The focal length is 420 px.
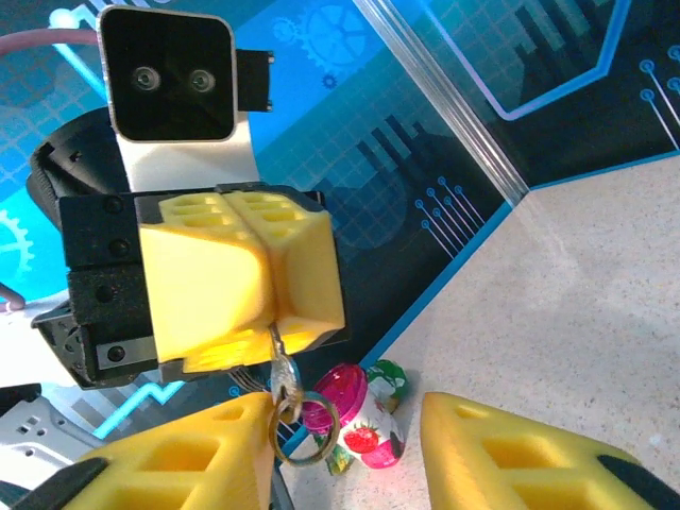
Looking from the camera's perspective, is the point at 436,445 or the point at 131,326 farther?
the point at 131,326

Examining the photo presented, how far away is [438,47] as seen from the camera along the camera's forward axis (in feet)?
2.64

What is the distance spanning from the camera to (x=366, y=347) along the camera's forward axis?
2.630 ft

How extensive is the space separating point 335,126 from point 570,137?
1.393 ft

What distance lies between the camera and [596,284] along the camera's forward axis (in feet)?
1.60

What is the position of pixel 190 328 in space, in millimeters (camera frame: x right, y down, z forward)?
(-33, 15, 91)

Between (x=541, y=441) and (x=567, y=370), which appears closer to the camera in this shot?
(x=541, y=441)

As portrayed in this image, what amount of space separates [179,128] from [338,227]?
0.64 meters

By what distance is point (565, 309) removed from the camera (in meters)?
0.49

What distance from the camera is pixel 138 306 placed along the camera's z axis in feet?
0.49

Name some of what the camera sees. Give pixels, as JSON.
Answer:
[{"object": "key", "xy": [283, 372]}]

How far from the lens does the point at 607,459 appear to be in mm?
62

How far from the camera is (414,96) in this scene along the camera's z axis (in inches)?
33.41

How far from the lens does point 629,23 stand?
547 mm

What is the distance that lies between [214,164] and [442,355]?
50.3 centimetres

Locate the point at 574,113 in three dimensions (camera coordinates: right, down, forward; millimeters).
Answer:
(393, -247, 696)

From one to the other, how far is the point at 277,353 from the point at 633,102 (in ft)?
2.40

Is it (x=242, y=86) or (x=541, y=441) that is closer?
(x=541, y=441)
